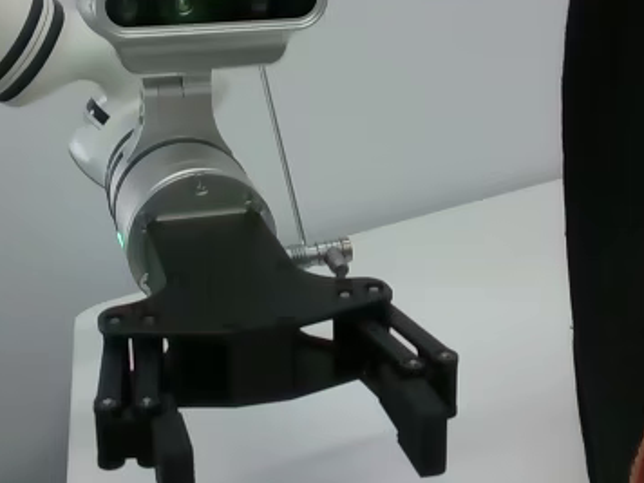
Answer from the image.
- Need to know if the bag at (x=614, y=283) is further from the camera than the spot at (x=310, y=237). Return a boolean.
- False
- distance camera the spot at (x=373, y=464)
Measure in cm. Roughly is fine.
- 51 cm.
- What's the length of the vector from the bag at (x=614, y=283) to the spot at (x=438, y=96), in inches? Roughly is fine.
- 24 in.
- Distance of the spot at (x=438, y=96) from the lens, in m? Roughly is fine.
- 0.94 m.
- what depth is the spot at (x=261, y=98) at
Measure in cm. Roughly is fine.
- 91 cm.
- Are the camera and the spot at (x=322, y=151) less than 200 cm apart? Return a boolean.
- True
